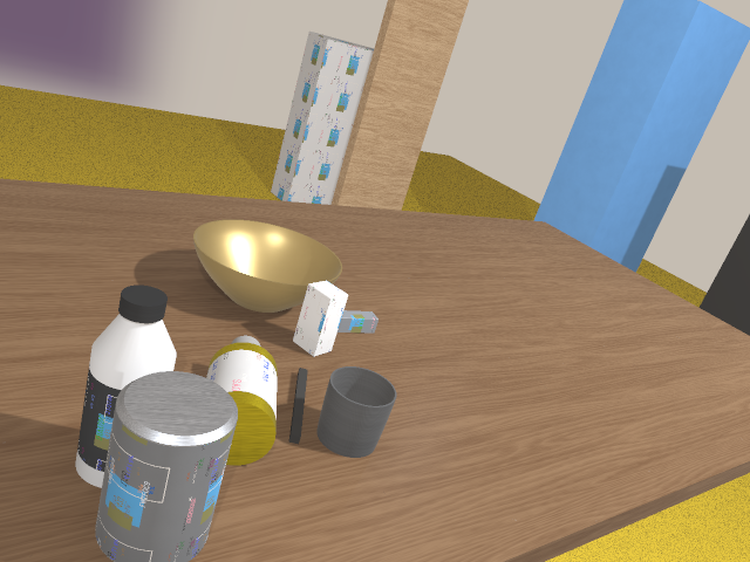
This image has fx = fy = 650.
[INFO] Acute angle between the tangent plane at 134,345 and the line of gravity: 28 degrees
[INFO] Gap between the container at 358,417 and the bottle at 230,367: 43 millimetres
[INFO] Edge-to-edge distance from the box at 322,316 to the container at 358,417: 104 millimetres
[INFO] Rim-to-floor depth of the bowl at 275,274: 63 millimetres
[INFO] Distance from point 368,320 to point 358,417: 249 millimetres
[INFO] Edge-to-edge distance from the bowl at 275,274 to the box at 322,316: 6 millimetres
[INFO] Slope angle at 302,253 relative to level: 57 degrees
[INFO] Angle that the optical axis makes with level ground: 22 degrees
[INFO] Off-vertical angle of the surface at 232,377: 68 degrees
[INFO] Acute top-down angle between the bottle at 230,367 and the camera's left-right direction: 83 degrees
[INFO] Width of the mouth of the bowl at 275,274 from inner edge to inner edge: 177 millimetres
